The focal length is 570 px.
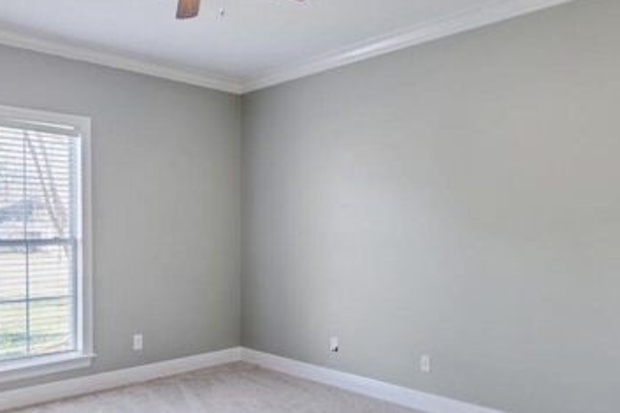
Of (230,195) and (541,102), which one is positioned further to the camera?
(230,195)

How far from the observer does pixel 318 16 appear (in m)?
3.91

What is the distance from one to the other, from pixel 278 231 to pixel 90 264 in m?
1.69

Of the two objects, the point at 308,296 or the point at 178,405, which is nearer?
the point at 178,405

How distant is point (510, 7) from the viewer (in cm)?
383

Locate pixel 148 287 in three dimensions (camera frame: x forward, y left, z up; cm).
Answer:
(468, 137, -68)

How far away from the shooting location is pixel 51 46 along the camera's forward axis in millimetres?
4106

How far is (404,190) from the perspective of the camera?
4.35m

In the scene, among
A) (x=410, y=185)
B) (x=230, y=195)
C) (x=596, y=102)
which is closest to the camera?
(x=596, y=102)

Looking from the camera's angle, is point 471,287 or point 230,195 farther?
point 230,195

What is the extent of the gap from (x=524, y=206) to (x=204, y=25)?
2.37m

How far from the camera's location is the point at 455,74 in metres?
4.12

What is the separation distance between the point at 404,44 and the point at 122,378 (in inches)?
132

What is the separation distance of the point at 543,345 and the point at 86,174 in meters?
3.35

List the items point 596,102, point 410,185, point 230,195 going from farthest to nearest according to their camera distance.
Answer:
point 230,195, point 410,185, point 596,102

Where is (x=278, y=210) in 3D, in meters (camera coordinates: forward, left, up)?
(5.16, 0.30, -0.04)

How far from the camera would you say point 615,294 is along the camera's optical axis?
3.39m

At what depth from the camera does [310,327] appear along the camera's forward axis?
486cm

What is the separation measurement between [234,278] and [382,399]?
1.82m

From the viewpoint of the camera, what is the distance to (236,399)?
4.17m

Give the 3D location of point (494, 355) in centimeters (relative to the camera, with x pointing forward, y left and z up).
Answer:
(383, -116, -97)

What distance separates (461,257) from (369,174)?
967mm

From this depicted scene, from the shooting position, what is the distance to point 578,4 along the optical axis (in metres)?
3.60
